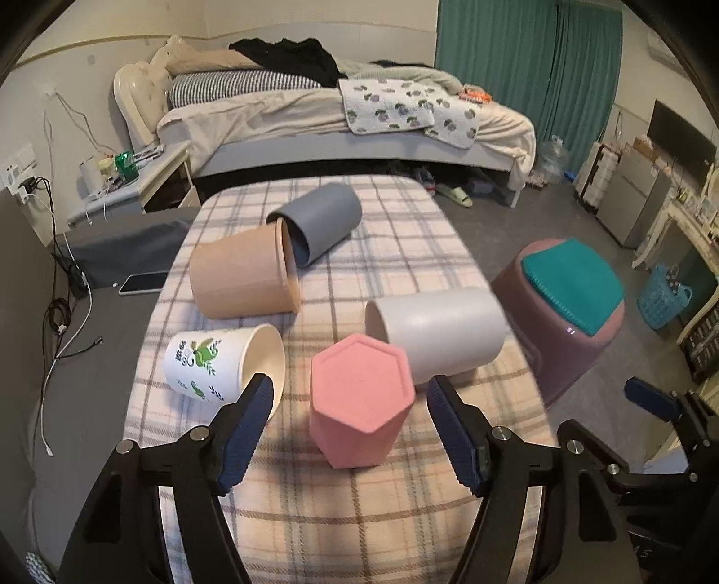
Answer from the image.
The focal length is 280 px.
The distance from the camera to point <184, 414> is 194 millimeters.
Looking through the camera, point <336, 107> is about 979 millimeters away.
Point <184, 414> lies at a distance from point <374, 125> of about 1250 millimeters.
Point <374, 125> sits 1027 millimeters from the camera.
